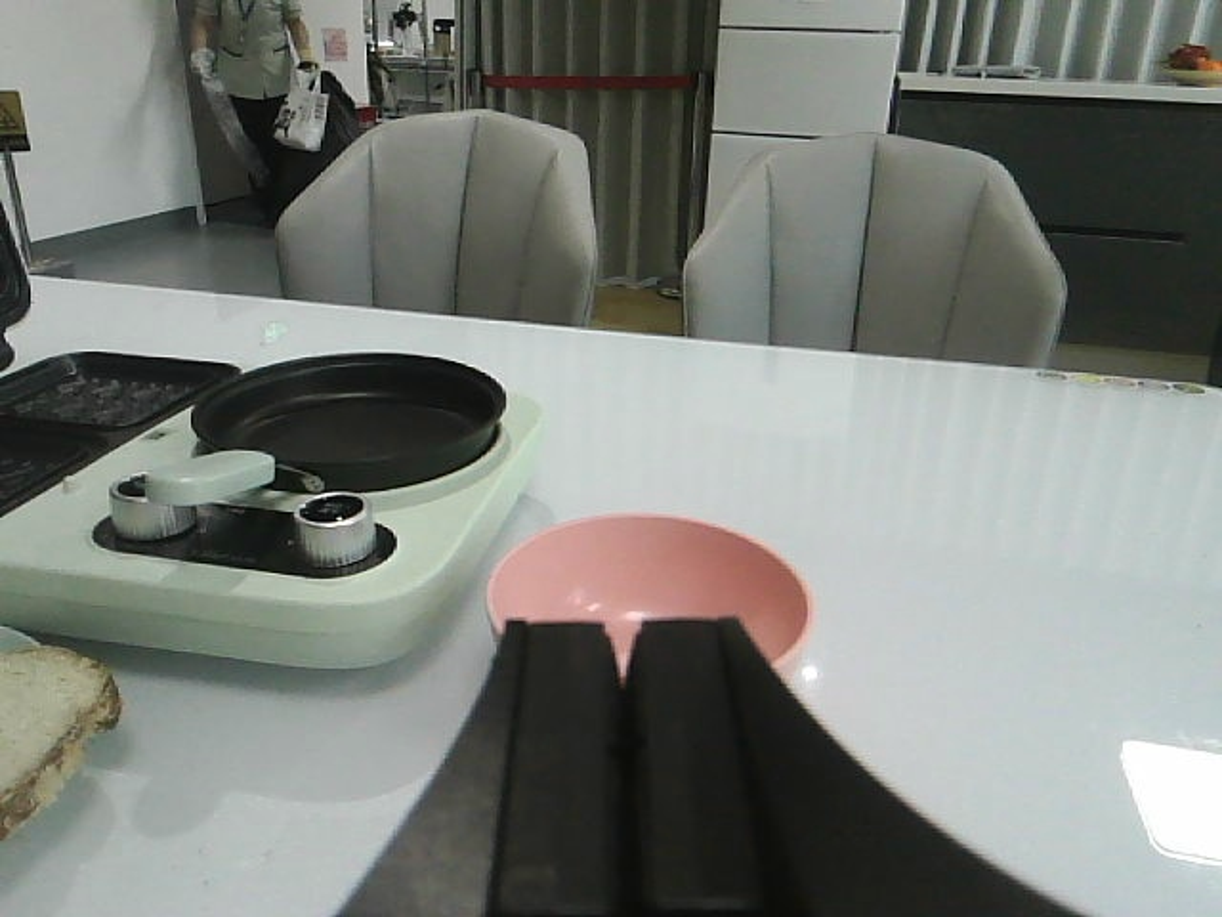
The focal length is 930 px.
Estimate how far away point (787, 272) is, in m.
1.293
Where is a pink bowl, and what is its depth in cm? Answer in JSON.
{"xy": [621, 572], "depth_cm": 43.6}
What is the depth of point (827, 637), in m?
0.456
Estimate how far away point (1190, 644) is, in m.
0.457
